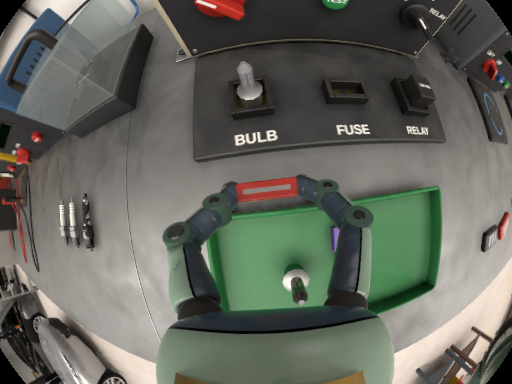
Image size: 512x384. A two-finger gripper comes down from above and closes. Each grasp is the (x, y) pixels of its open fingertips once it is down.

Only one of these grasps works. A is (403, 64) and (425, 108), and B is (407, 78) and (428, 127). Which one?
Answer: B

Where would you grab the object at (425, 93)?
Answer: [[404, 75], [424, 124]]

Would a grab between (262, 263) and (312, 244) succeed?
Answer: No

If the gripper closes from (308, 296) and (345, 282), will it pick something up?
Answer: No

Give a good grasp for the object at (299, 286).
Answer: [[276, 286], [315, 275]]

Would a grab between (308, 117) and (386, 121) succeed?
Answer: No

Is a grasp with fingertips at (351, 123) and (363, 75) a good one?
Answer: Yes

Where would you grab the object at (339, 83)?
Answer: [[337, 75], [350, 114]]

